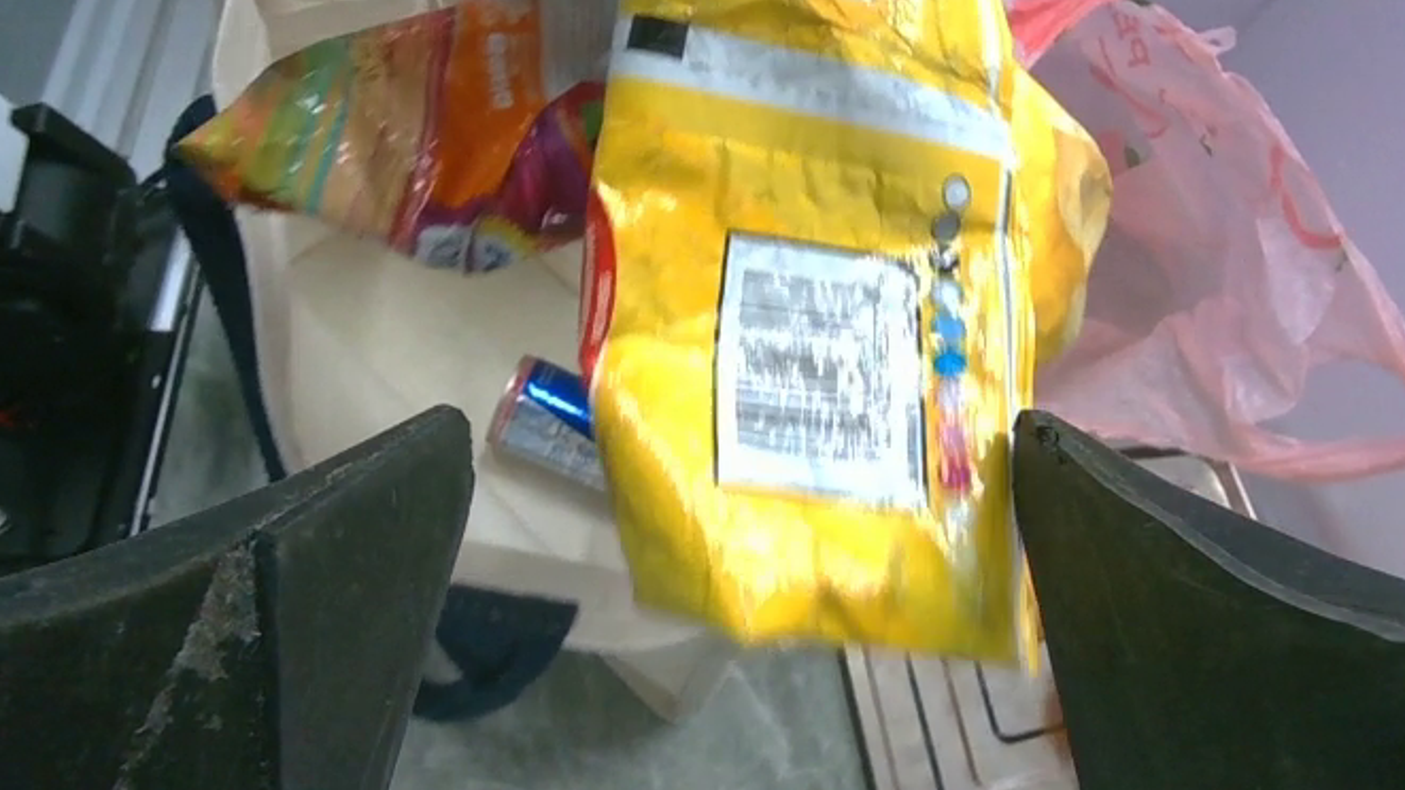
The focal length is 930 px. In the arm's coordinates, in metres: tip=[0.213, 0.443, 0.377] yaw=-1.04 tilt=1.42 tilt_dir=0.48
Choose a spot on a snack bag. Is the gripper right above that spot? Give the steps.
Snack bag: at (847, 204)
Where the gripper would land: (738, 432)
Offset right in the image ≈ 0.011 m
Offset up in the image ≈ 0.033 m
Image right, in the arm's axes = (cos(yaw), sin(yaw)) = (cos(-1.04), sin(-1.04)) = (0.506, -0.862)
Image up, in the arm's axes = (-sin(yaw), cos(yaw)) = (0.862, 0.506)
Move = offset right × image right + offset up × image up = 0.011 × (0.506, -0.862) + 0.033 × (0.862, 0.506) = (0.034, 0.007) m
New position = tip + move = (0.213, 0.443) + (0.034, 0.007) = (0.247, 0.450) m
Length of the move = √(0.034² + 0.007²) = 0.035 m
Lined up (within 0.02 m)? 0.035 ≥ 0.02, so no
